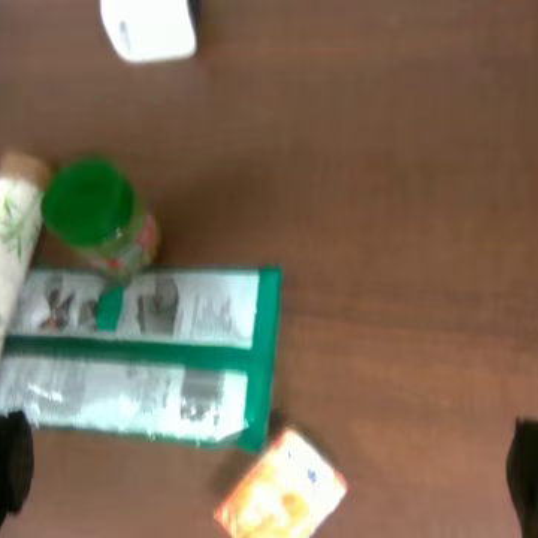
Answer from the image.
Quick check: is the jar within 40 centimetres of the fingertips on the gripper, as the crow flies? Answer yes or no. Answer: yes
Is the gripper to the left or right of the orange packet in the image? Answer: left
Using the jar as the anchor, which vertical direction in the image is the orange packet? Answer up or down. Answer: down
